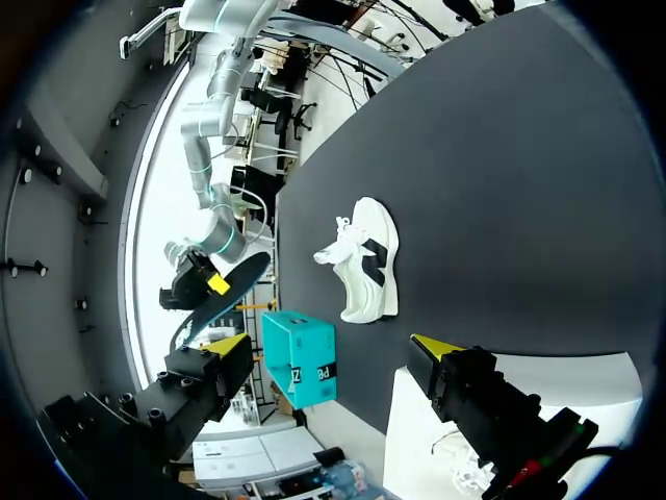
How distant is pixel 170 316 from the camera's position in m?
2.632

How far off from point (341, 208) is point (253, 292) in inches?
120.86

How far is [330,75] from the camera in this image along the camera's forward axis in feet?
7.865

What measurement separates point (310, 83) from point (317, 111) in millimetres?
1025

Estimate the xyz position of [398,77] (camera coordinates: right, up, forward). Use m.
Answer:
(0.186, 0.493, 0.440)

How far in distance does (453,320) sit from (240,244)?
613 mm

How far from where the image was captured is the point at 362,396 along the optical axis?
1.810 feet

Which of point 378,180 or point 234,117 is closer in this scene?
point 378,180

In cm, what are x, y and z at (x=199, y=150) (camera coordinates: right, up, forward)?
(-42.7, 34.1, 56.2)

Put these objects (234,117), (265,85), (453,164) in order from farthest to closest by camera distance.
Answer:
1. (234,117)
2. (265,85)
3. (453,164)

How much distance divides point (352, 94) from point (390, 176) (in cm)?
213.8

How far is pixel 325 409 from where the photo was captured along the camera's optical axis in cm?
227.2

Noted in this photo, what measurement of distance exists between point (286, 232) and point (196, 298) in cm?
75.8

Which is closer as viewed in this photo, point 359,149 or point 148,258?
point 359,149

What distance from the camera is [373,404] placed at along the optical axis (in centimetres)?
51.1

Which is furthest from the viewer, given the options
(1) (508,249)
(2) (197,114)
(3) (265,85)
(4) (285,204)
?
(3) (265,85)

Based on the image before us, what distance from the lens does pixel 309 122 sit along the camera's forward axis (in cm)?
286.8

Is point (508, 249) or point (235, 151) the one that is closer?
point (508, 249)

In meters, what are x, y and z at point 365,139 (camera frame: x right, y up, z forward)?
(0.103, 0.342, 0.576)

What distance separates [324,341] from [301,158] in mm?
2964

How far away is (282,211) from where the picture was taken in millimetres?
1217

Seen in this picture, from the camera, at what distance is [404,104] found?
437 mm

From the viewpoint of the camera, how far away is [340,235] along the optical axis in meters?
0.498
